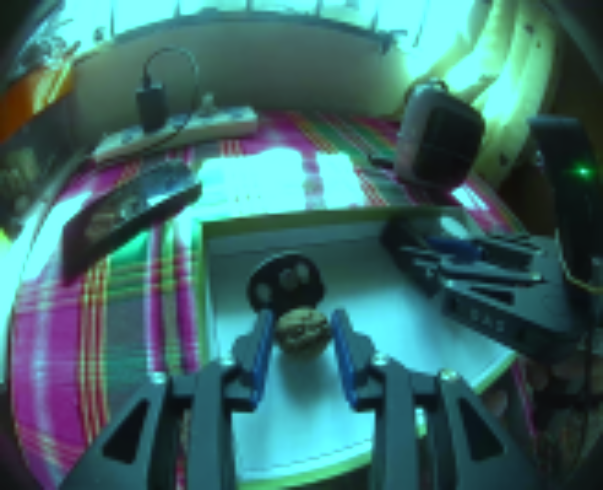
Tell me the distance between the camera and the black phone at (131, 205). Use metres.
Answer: Approx. 0.169m
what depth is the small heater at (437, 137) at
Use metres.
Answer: Approx. 0.206m
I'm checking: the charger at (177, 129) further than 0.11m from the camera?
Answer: Yes
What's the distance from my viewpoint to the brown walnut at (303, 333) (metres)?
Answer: Approx. 0.111m
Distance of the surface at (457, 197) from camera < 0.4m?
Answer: Yes
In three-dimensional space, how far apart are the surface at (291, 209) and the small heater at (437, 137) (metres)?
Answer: Approx. 0.189m
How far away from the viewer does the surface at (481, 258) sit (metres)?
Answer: Approx. 0.133m
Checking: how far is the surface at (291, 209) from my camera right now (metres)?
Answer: Approx. 0.202m
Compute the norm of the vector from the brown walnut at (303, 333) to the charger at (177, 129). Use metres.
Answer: Approx. 0.302m
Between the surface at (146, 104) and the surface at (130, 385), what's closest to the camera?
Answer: The surface at (130, 385)
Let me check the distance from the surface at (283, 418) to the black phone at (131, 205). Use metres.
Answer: Approx. 0.210m
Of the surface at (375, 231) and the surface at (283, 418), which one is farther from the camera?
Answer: The surface at (375, 231)
